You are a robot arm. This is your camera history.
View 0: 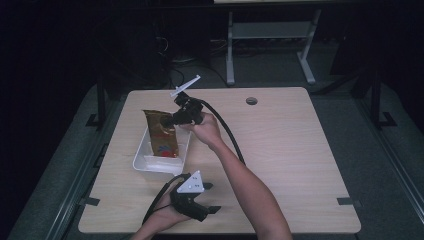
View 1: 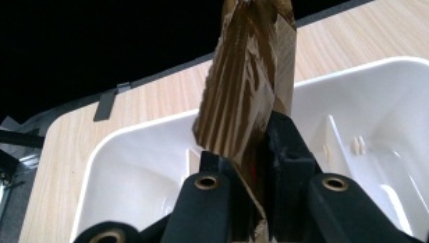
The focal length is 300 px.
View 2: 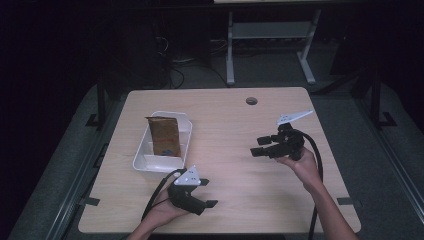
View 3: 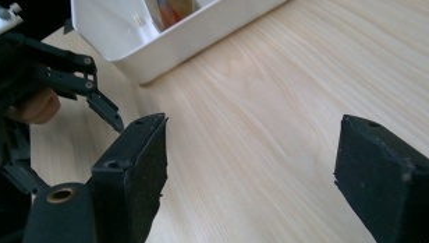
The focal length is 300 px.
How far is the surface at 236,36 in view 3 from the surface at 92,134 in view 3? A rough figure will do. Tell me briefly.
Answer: I get 19 cm.
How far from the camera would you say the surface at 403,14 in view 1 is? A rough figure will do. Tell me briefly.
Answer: It's about 33 cm away.
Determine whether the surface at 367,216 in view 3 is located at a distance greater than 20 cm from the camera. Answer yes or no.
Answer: No.
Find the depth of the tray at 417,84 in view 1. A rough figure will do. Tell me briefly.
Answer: It's roughly 19 cm from the lens.
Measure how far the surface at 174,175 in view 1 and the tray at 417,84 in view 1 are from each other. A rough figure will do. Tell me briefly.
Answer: 20 cm
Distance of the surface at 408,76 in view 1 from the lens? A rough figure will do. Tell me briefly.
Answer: Somewhere near 19 cm.
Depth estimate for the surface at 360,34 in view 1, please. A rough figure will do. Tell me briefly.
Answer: About 33 cm.
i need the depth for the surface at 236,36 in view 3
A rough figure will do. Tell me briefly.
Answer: 34 cm from the camera.
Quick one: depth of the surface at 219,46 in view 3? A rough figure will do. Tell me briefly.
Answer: That's 34 cm.
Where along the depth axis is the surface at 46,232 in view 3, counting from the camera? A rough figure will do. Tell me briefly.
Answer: About 6 cm.
